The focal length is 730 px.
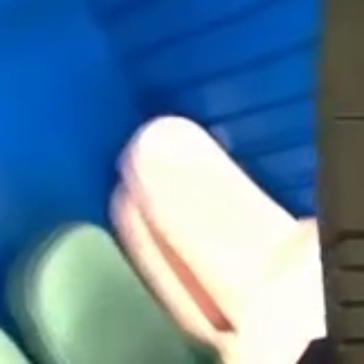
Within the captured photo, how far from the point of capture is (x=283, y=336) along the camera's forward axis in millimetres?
462

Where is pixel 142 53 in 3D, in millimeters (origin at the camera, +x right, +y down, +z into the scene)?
(-23, -86, 519)

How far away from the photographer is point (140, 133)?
50.1cm

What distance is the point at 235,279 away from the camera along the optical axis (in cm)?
46.5

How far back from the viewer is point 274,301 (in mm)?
456

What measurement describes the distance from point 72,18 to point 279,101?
14.4cm

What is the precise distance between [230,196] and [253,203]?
0.017 m

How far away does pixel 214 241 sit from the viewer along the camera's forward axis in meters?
0.475

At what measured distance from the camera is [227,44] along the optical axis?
0.483 m

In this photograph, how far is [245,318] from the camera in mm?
466

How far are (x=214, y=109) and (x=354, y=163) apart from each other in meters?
0.422

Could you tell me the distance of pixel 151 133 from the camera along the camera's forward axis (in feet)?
1.623

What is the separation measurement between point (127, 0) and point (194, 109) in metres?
0.082

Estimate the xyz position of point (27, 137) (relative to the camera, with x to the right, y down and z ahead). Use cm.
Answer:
(-8.8, -2.5, 46.8)

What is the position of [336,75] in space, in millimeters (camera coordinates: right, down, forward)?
(21, -15, 101)

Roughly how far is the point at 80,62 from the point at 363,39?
419 millimetres

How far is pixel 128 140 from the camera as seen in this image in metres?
0.526
